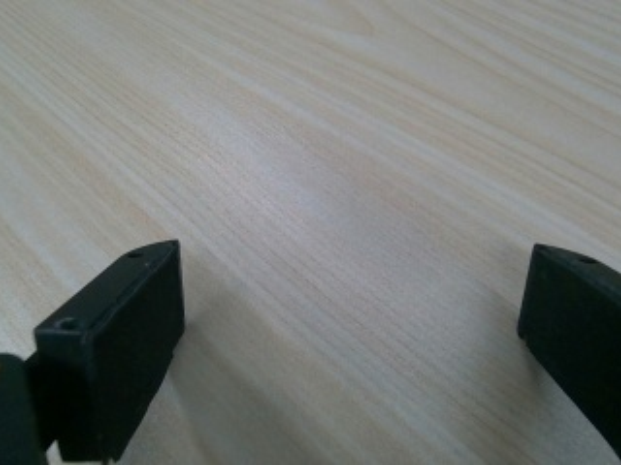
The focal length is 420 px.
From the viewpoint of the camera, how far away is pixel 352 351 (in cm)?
10.1

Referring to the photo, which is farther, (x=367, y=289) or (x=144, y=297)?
(x=367, y=289)

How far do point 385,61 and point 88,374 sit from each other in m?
0.13

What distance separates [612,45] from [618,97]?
0.03 meters

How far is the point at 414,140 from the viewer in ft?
0.43

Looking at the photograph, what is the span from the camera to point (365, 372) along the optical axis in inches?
3.88

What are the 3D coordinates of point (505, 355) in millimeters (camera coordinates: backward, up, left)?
(-100, -29, -47)

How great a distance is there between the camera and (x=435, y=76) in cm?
14.4

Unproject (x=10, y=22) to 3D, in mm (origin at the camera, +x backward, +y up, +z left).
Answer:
(-160, 81, 115)

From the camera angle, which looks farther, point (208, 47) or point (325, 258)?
point (208, 47)

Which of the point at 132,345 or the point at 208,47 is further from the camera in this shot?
the point at 208,47

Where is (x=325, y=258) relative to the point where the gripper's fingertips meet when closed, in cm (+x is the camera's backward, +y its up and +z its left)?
(0.0, 0.2, 0.5)

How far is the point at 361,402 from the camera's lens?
0.10 metres

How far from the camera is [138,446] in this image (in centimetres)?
9.1

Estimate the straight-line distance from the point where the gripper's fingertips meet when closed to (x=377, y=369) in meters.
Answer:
0.03

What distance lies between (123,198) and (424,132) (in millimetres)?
93

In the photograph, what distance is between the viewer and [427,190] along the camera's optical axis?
12.3 centimetres

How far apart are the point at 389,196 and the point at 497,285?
0.04 meters

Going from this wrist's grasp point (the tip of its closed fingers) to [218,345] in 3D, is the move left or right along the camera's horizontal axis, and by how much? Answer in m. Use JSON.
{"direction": "left", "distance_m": 0.031}

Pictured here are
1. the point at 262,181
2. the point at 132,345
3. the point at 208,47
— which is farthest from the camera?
the point at 208,47

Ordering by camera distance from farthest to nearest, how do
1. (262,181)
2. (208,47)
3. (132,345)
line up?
(208,47) → (262,181) → (132,345)

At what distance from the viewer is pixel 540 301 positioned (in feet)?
0.27

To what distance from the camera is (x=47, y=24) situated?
0.16m

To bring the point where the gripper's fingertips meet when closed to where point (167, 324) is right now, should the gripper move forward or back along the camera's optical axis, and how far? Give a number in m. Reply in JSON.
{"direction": "back", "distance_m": 0.028}

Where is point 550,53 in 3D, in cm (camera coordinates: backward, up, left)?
(-15.0, 6.4, -8.6)

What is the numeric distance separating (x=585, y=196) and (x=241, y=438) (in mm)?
114

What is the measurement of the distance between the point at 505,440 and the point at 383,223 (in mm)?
59
